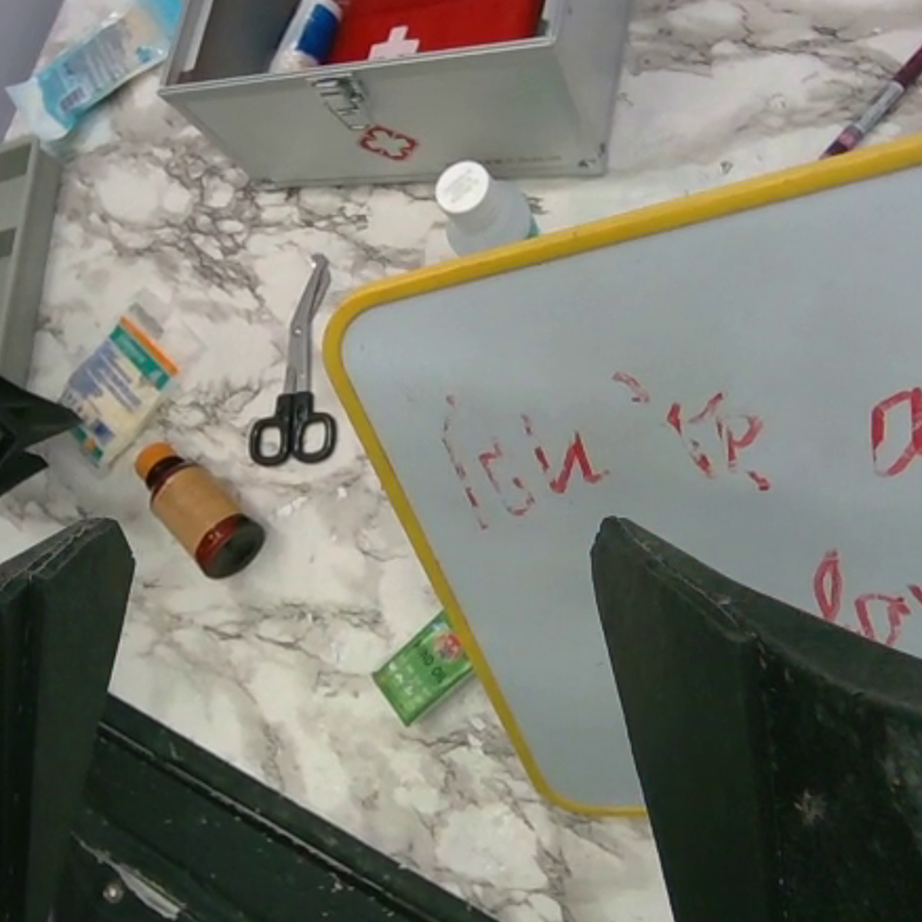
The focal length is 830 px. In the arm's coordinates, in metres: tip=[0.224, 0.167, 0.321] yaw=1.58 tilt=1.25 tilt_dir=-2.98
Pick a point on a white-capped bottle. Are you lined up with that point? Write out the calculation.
White-capped bottle: pixel (487, 209)
Where the gripper would land if it went straight down: (644, 656)
Error right in the picture ~ -0.034 m
Error up in the picture ~ 0.210 m
Picture right, in the arm's axes = (cos(yaw), sin(yaw)) = (cos(1.58), sin(1.58)) = (-0.009, 1.000)
Picture up, in the arm's axes = (-sin(yaw), cos(yaw)) = (-1.000, -0.009)
Move = error right * picture right + error up * picture up = -0.034 * (-0.009, 1.000) + 0.210 * (-1.000, -0.009) = (-0.210, -0.036) m
Goal = tip + move = (0.224, 0.167) + (-0.210, -0.036) = (0.014, 0.131) m
Distance to move = sqrt((-0.210)**2 + (-0.036)**2) = 0.213 m
Lined up (within 0.02 m)? 0.213 >= 0.02, so no
